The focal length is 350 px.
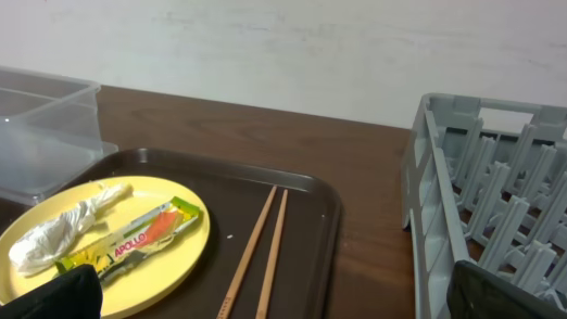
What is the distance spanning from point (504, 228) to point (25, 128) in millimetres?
441

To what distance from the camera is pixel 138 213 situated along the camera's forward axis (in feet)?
1.200

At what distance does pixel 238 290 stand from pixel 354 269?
0.352 feet

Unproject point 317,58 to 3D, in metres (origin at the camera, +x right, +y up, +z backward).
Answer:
(0.055, 0.166, -0.582)

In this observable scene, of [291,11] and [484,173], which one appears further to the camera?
[291,11]

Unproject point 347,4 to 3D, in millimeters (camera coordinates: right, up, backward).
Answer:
(95, 233, -537)

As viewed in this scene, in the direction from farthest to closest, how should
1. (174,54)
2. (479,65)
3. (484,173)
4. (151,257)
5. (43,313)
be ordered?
(174,54) → (479,65) → (484,173) → (151,257) → (43,313)

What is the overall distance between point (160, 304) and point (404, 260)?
22.1 centimetres

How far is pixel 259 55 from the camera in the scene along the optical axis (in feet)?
1.986

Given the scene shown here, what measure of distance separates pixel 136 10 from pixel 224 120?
26.6cm

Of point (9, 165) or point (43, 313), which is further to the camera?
point (9, 165)

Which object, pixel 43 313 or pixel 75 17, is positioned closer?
pixel 43 313

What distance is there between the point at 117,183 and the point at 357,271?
270 mm

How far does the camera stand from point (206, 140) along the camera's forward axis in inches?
20.69

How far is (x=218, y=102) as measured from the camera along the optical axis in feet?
2.162

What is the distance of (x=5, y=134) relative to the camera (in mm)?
333

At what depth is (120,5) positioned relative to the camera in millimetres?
630

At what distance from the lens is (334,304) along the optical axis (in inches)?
11.30

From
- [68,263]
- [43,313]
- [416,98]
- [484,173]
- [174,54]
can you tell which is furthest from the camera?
[174,54]

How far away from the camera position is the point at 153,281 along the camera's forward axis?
11.33 inches

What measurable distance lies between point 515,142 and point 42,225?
0.527m

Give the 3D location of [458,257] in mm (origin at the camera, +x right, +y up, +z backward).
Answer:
(100, -56, -204)

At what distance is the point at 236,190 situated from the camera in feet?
1.358
